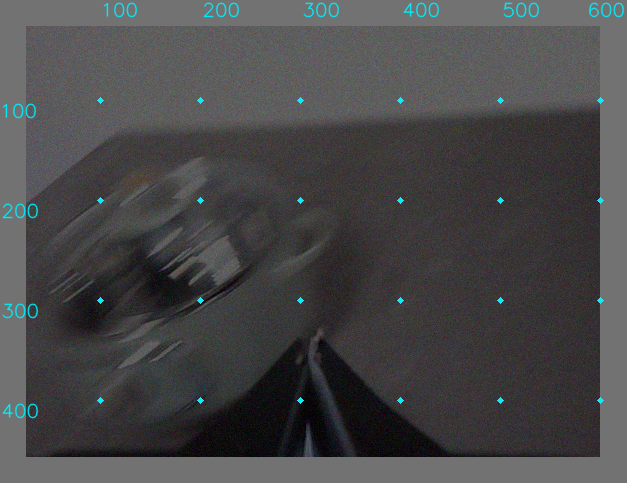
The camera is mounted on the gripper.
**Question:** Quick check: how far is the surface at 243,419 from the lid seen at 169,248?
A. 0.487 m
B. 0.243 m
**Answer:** A. 0.487 m

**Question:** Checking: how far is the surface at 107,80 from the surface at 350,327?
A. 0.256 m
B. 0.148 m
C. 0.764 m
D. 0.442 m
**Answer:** C. 0.764 m

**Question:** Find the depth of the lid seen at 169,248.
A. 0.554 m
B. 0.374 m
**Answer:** A. 0.554 m

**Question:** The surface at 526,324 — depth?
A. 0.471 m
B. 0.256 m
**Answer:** A. 0.471 m

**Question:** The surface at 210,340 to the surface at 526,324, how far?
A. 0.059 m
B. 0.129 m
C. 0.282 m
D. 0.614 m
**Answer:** C. 0.282 m

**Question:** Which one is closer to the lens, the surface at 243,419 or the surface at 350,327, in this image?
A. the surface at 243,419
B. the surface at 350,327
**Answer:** A. the surface at 243,419

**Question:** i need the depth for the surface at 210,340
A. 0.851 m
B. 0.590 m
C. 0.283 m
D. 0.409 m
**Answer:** D. 0.409 m

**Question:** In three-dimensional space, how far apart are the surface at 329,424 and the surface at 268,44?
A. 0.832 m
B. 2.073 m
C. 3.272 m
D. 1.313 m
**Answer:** A. 0.832 m

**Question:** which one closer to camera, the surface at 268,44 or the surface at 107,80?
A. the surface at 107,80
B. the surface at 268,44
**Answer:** B. the surface at 268,44

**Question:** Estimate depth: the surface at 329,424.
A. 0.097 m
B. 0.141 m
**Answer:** A. 0.097 m

